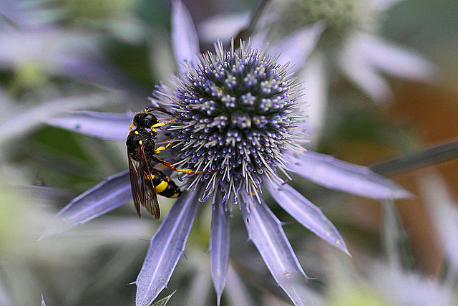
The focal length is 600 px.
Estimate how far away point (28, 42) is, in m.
0.087
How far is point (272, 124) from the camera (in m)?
0.067
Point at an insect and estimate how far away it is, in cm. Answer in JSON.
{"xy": [144, 161], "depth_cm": 6.7}
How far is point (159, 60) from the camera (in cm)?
8.9
